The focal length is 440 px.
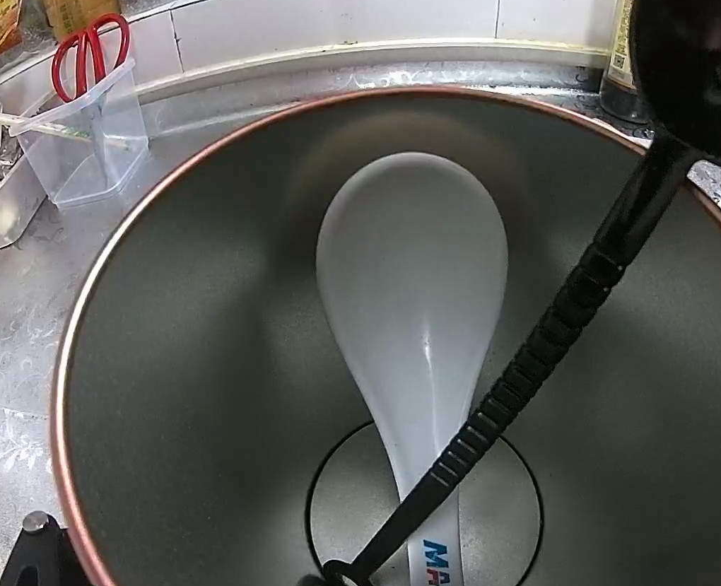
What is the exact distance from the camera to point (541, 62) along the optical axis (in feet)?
1.169

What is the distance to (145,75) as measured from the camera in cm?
33.4

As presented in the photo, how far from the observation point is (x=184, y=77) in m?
0.342

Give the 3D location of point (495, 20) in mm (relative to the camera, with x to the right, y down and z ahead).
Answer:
(117, -258, 336)

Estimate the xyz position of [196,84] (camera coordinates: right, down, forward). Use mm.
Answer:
(-155, -187, 343)

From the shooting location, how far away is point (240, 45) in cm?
33.3

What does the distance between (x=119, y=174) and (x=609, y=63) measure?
448 mm

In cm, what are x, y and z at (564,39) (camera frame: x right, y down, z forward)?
(19.5, -25.9, 34.6)

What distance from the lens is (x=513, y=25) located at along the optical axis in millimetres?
338

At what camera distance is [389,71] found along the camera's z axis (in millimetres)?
359

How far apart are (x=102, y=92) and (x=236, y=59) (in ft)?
0.433

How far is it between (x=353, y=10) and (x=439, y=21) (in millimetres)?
79

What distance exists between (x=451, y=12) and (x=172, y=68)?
260 millimetres

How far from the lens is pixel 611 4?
0.309 meters

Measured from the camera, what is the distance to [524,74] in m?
0.365

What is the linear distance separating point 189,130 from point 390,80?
192mm

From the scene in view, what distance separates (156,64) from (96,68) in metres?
0.061

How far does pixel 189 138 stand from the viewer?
35.6cm
